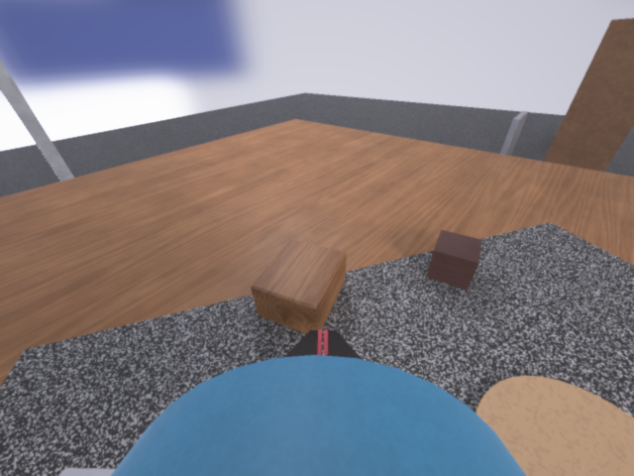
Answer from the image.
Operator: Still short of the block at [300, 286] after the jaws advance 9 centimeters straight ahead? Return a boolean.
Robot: false
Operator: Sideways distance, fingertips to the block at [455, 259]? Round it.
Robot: 9 centimeters to the right
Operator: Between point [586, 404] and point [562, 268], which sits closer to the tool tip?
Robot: point [586, 404]
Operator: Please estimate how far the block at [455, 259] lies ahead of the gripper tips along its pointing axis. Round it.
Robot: 7 centimeters
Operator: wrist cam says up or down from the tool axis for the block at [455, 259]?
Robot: up
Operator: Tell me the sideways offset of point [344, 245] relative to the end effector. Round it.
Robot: 2 centimeters to the right
